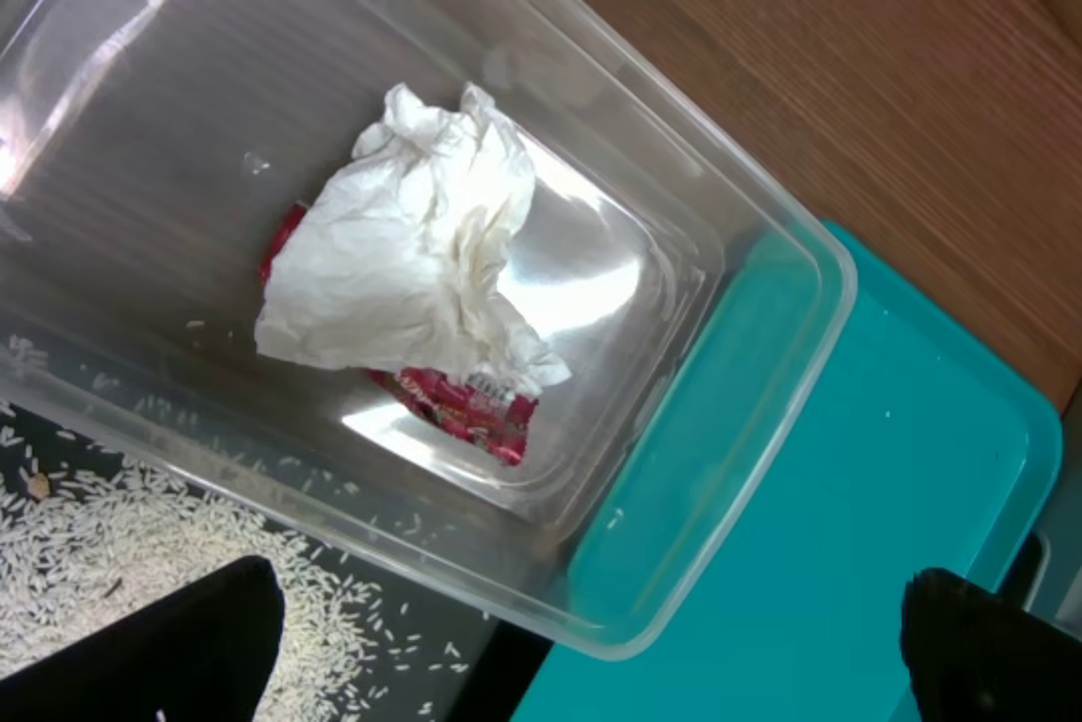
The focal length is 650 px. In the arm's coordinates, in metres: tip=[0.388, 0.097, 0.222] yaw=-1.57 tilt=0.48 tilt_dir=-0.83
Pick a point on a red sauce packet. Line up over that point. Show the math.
Red sauce packet: at (469, 410)
Where the gripper would land: (435, 386)
Gap right in the picture ≈ 0.014 m
Gap up in the picture ≈ -0.011 m
Picture right, in the arm's axes = (cos(yaw), sin(yaw)) = (cos(-1.57), sin(-1.57)) = (0.001, -1.000)
Picture up, in the arm's axes = (-sin(yaw), cos(yaw)) = (1.000, 0.001)
Move = gap right × picture right + gap up × picture up = 0.014 × (0.001, -1.000) + (-0.011) × (1.000, 0.001) = (-0.011, -0.014) m
Target = tip + move = (0.388, 0.097) + (-0.011, -0.014) = (0.377, 0.083) m
Length of the move = √((-0.011)² + (-0.014)²) = 0.018 m
Lined up before moving (within 0.02 m)? 0.018 < 0.02, so yes
